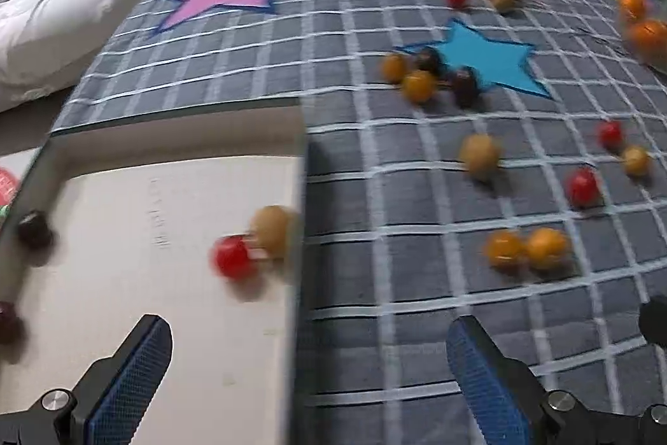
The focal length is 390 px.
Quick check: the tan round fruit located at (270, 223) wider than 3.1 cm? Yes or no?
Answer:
no
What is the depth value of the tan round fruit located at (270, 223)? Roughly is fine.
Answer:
0.19 m
